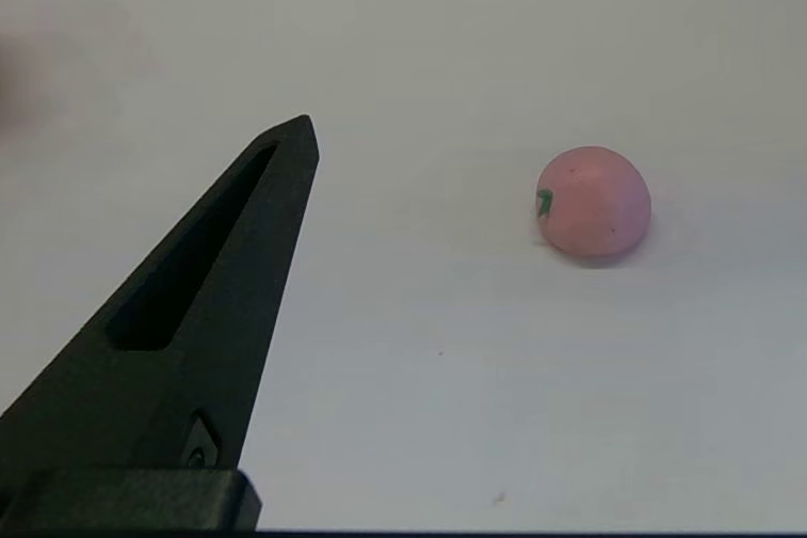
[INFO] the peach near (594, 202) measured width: 7 cm.
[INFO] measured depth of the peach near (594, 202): 39 cm.
